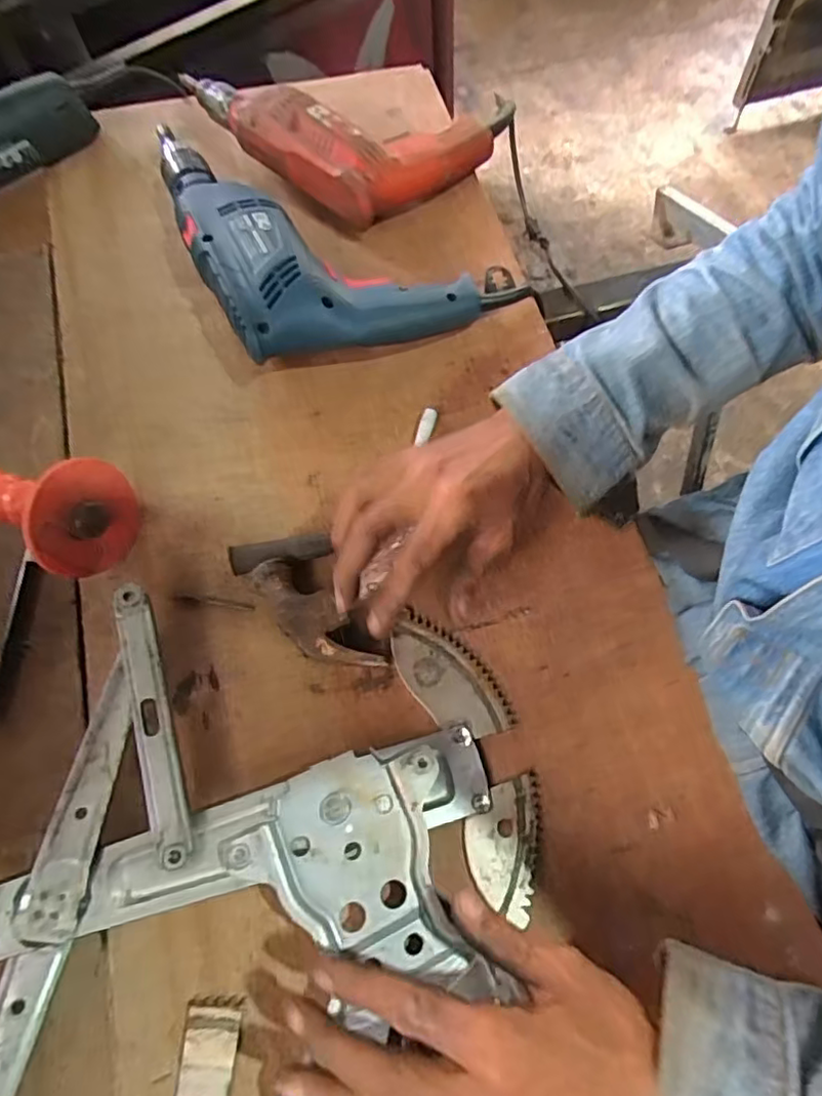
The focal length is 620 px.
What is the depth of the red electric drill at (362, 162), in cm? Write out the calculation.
Opposite edges: (181, 78), (506, 126)
Actual span ≈ 31.3 cm
Span in pixels = sqrt((506 - 181)^2 + (126 - 78)^2) = 329 px
Depth = focal length * actual span / span in pixels = 620 * 31.3 / 329 = 59.0 cm
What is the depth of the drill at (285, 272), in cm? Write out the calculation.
Opposite edges: (157, 135), (532, 294)
Actual span ≈ 34.9 cm
Span in pixels = sqrt((532 - 157)^2 + (294 - 135)^2) = 407 px
Depth = focal length * actual span / span in pixels = 620 * 34.9 / 407 = 53.2 cm
